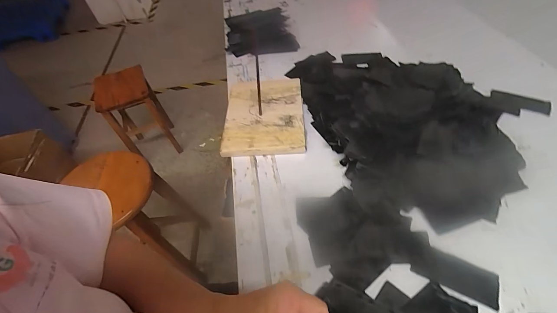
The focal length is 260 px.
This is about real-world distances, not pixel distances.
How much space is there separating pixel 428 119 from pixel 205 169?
1346mm

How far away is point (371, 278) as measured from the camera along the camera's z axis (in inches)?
15.61

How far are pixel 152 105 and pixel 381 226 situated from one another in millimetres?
1359

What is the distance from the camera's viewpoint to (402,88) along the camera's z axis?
1.696 feet

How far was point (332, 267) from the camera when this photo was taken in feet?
1.363

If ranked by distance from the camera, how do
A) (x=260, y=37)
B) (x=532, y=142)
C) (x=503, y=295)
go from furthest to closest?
(x=260, y=37), (x=532, y=142), (x=503, y=295)

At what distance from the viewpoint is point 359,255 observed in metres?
0.417

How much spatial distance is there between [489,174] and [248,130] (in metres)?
0.476

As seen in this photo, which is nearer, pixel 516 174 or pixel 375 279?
pixel 375 279

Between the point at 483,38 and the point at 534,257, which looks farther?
the point at 483,38

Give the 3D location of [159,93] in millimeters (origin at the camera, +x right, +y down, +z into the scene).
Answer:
(-962, -507, 2118)

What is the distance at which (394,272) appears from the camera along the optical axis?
0.406 meters

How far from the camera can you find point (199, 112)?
1857 millimetres

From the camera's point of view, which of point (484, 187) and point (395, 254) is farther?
point (484, 187)

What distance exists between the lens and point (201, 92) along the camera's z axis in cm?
203.6

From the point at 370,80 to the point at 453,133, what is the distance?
188 mm

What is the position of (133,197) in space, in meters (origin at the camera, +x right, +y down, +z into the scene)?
(-0.407, 0.115, 0.738)

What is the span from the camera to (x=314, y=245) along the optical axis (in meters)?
0.445

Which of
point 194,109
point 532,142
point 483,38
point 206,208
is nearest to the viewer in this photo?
point 532,142

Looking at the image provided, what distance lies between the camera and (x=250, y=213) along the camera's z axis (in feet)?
1.618

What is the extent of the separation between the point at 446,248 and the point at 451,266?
29 mm

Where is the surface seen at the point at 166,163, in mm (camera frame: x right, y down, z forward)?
(-691, 42, 1622)

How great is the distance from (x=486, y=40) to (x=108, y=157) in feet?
4.609
